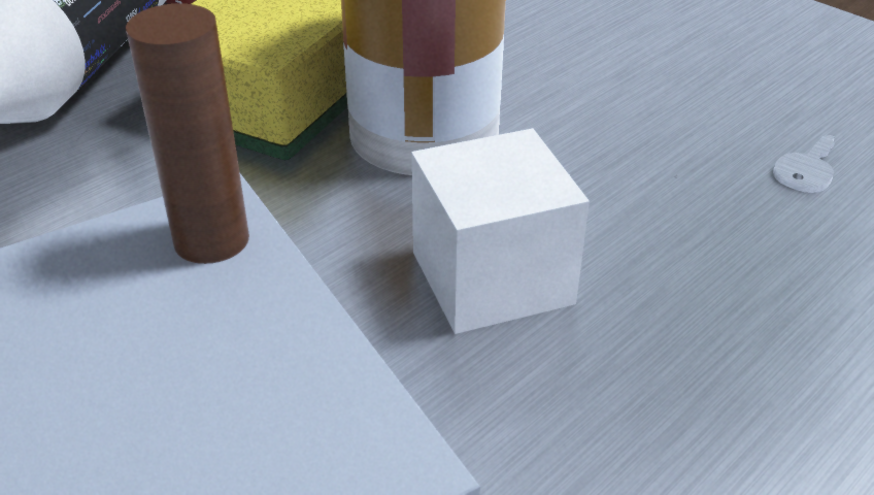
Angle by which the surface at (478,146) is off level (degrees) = 0°
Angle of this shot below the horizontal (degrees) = 40°
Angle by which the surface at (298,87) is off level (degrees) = 90°
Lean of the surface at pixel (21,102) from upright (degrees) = 21°
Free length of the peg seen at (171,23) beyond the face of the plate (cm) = 7.0 cm
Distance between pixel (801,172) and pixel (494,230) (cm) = 14.7 cm
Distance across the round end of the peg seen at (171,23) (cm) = 2.2 cm
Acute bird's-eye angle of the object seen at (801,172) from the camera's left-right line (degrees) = 52°
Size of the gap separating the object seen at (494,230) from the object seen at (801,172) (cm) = 10.1 cm
